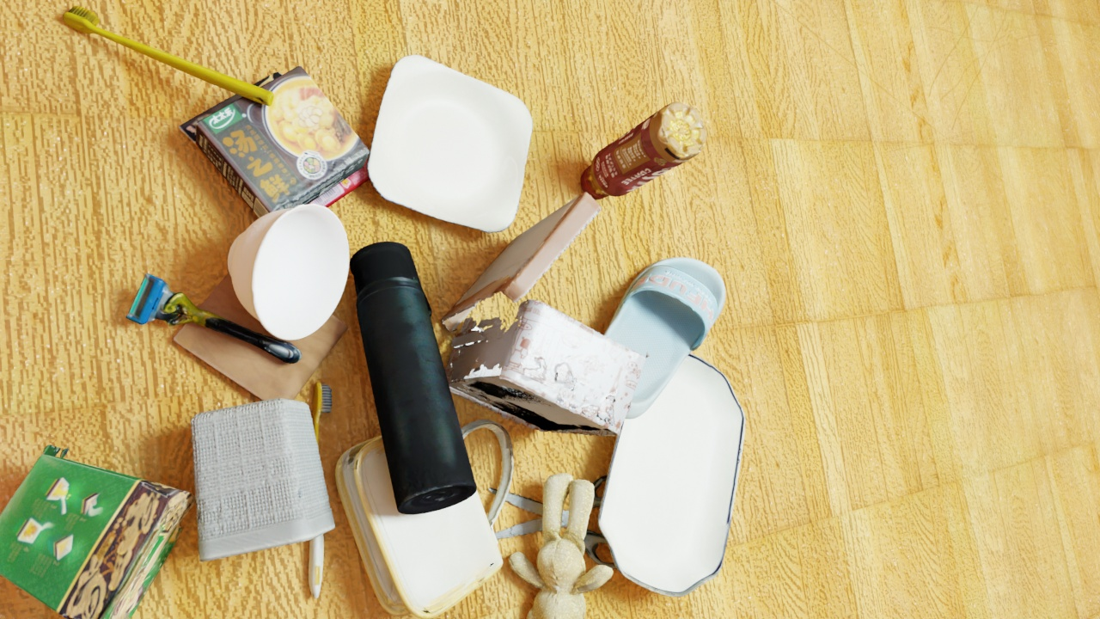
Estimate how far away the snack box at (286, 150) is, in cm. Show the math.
Edges: (237, 95), (324, 205)
True size ≈ 12.8 cm
Size in the image = √((324 - 237)² + (205 - 95)²) = 140 px
Focal length ≈ 790 px
Distance = focal length · true size / size in the image = 790 · 12.8 / 140 = 72.2 cm
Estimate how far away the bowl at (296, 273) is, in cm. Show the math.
Edges: (289, 208), (289, 341)
True size ≈ 11.5 cm
Size in the image = 341 - 208 = 133 px
Distance = focal length · true size / size in the image = 790 · 11.5 / 133 = 68.3 cm
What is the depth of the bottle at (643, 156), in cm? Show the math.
Edges: (581, 185), (702, 119)
True size ≈ 14.6 cm
Size in the image = √((702 - 581)² + (185 - 119)²) = 138 px
Distance = focal length · true size / size in the image = 790 · 14.6 / 138 = 83.6 cm
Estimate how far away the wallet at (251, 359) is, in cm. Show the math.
Edges: (207, 296), (317, 369)
True size ≈ 11.9 cm
Size in the image = √((317 - 207)² + (369 - 296)²) = 132 px
Distance = focal length · true size / size in the image = 790 · 11.9 / 132 = 71.2 cm
